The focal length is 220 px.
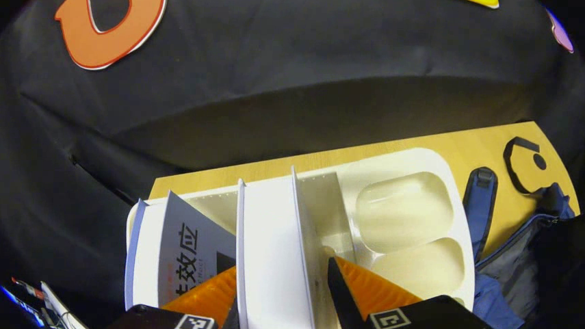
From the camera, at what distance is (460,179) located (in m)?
0.321

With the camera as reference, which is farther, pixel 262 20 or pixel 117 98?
pixel 117 98

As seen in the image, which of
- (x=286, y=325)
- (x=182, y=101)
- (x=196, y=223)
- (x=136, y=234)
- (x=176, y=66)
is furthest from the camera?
(x=182, y=101)

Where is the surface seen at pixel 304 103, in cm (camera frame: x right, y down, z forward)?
(2.0, -11.0, 33.1)

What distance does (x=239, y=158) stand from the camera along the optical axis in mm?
443

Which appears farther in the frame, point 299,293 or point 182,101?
point 182,101

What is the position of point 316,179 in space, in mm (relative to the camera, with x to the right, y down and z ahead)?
(20, 14, 180)

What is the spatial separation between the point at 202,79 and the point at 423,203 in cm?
34.4

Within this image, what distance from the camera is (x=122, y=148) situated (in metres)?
0.419

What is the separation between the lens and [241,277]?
3.60 inches

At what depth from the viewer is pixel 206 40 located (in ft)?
0.802

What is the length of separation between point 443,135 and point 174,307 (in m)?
0.527

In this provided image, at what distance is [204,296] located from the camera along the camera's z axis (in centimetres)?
8.6

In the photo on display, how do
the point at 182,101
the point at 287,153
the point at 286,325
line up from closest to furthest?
the point at 286,325 → the point at 182,101 → the point at 287,153

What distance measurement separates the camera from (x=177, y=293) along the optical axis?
3.62 inches

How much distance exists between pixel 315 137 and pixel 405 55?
0.230 meters

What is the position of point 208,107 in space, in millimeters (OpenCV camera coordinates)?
(-141, -110, 332)

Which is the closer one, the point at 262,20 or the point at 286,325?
the point at 286,325

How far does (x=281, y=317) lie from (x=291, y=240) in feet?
0.147

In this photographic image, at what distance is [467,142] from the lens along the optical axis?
1.192 feet

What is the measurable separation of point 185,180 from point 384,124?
45.7cm

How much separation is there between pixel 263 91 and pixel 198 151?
21.1 cm

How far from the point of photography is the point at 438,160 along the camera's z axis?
0.527 ft
